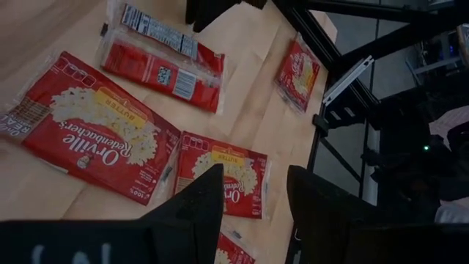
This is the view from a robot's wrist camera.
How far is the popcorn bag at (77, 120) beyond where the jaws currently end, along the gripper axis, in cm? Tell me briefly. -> The approach-axis offset between the TCP and the popcorn bag at (77, 120) is 13 centimetres.
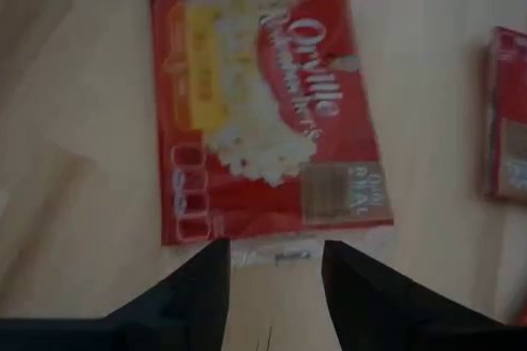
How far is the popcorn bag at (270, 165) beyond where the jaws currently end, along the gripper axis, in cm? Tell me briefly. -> The approach-axis offset between the TCP and the popcorn bag at (270, 165) is 5 centimetres.
